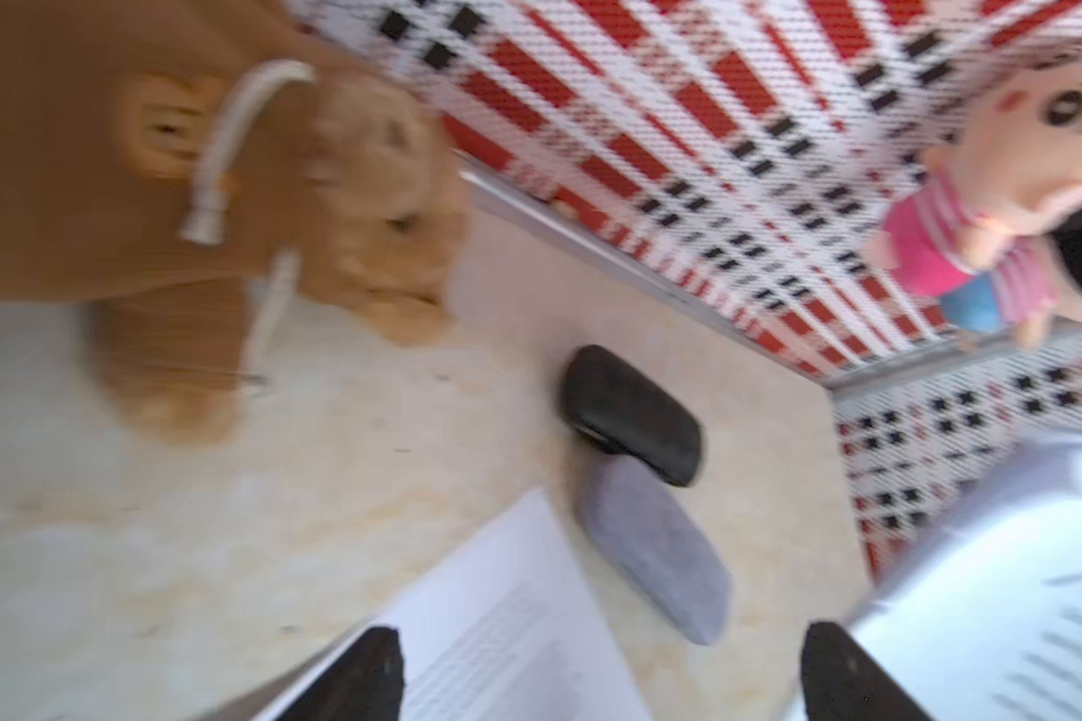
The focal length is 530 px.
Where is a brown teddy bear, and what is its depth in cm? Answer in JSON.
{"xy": [104, 137], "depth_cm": 16.6}
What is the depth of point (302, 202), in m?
0.212
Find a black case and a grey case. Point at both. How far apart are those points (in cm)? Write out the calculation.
Black case: pixel (619, 410), depth ≈ 38.4 cm
Grey case: pixel (635, 521), depth ≈ 35.8 cm
Offset across the image ≈ 6.9 cm
Depth offset = 38.4 - 35.8 = 2.6 cm
Straight-line distance = √(offset across the image² + depth offset²) = √(6.9² + 2.6²) = 7.4 cm
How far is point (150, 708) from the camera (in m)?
0.191
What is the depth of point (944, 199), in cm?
38.2
